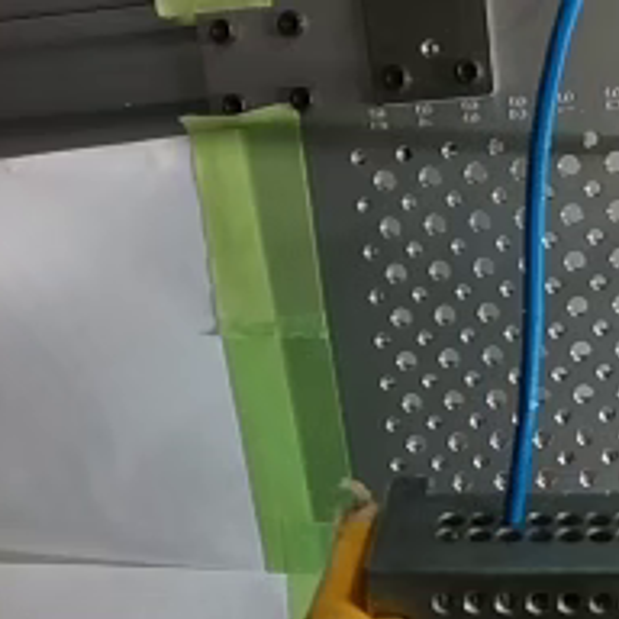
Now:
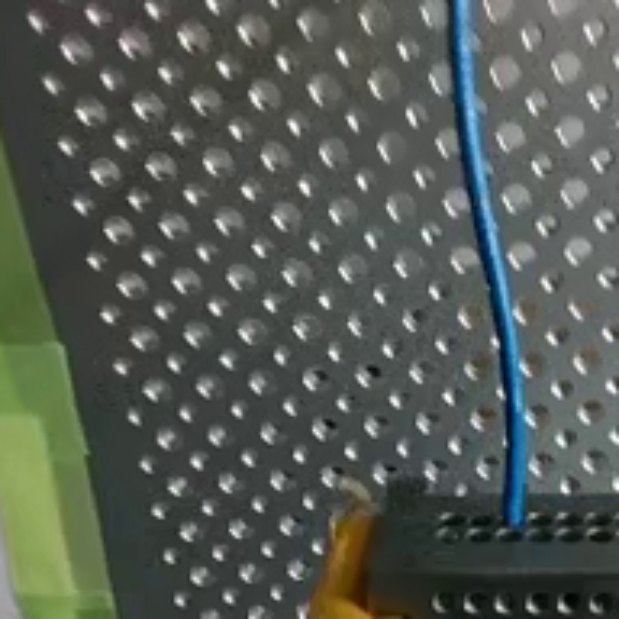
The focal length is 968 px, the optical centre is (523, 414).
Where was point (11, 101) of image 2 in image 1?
[350, 350]
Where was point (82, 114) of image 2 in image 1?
[401, 360]
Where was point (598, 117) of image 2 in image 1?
out of view
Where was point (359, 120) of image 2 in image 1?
[606, 370]
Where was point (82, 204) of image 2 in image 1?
[391, 422]
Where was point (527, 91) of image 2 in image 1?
out of view
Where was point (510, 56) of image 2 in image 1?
out of view
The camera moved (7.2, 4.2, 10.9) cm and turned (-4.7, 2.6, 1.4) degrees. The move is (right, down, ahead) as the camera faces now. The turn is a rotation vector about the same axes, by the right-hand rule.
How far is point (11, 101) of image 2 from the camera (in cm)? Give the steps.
Match in image 1: (350, 350)
Lens distortion: small
Without the rotation = (350, 350) rotated by (4.7, -2.6, -1.4) degrees = (300, 274)
Disparity in x = 300 - 11 = 289 px
Pixels from centre = 300 - 523 = -223 px
Depth = (focal length * move right - pixels from centre * move ahead) / disparity = (968 * 7.2 - (-223) * 10.9) / 289 = (6969.6 - (-2430.7)) / 289 = 9400.3 / 289 = 32.5 cm
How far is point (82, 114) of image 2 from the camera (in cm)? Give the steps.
Match in image 1: (401, 360)
Lens distortion: small
Without the rotation = (401, 360) rotated by (4.7, -2.6, -1.4) degrees = (353, 283)
Disparity in x = 353 - 82 = 271 px
Pixels from centre = 353 - 523 = -170 px
Depth = (focal length * move right - pixels from centre * move ahead) / disparity = (968 * 7.2 - (-170) * 10.9) / 271 = (6969.6 - (-1853)) / 271 = 8822.6 / 271 = 32.6 cm
